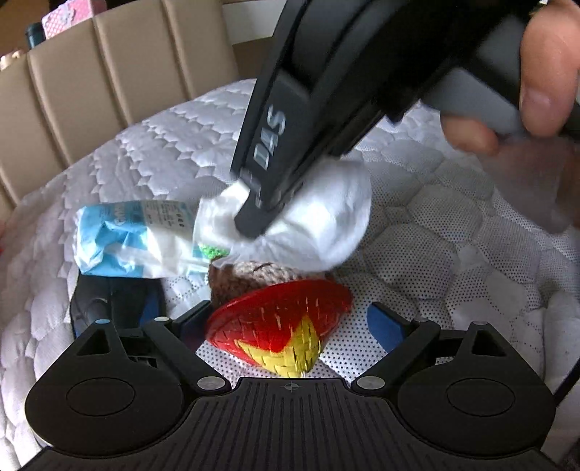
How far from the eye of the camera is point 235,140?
0.882ft

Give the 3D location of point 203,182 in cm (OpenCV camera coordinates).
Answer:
(-7.3, -4.7, 21.9)

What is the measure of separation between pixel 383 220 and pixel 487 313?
8.6cm

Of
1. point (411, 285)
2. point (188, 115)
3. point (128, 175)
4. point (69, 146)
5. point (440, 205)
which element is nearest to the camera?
point (411, 285)

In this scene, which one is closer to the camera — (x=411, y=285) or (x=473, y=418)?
(x=473, y=418)

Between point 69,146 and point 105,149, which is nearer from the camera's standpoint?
point 105,149

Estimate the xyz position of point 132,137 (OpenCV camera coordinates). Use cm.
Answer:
(-24.3, -15.6, 34.7)

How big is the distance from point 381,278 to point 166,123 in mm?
384

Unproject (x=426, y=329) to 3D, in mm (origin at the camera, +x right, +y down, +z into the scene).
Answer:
(49, 33, 85)

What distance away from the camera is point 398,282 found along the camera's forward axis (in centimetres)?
13.1

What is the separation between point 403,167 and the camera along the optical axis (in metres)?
0.200

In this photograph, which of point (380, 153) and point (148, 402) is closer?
point (148, 402)

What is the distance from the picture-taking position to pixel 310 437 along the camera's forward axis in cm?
4.4

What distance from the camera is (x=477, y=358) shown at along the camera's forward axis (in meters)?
0.061

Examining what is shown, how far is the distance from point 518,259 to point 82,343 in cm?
22.3

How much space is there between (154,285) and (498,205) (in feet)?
0.797

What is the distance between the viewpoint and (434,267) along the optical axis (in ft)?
0.438

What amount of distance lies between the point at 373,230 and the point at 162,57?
64.7 cm

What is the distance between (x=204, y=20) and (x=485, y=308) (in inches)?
31.09

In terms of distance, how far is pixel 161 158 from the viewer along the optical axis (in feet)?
0.884

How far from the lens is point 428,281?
128mm

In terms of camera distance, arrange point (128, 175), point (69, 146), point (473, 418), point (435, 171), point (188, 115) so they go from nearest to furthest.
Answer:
point (473, 418), point (435, 171), point (128, 175), point (188, 115), point (69, 146)

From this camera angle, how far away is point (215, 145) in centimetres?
26.7
